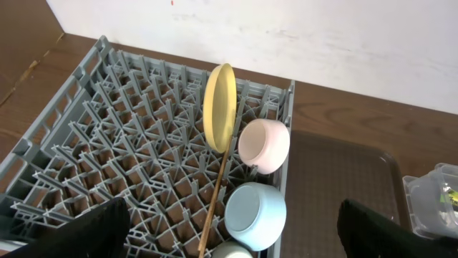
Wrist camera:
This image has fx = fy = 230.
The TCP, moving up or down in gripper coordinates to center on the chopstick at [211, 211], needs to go 272 mm down.
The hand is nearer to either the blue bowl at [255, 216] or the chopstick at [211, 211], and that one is the blue bowl.
